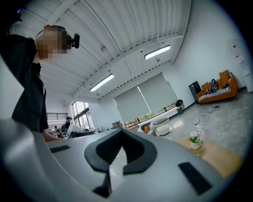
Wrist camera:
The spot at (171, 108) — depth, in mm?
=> approximately 2955 mm
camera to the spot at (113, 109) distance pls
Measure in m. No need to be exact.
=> approximately 4.02 m
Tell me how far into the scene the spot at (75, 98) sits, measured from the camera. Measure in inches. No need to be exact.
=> approximately 102 in
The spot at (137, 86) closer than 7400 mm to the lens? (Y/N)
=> Y
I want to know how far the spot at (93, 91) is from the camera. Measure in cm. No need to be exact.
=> approximately 316 cm
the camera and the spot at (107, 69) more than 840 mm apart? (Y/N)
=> Y
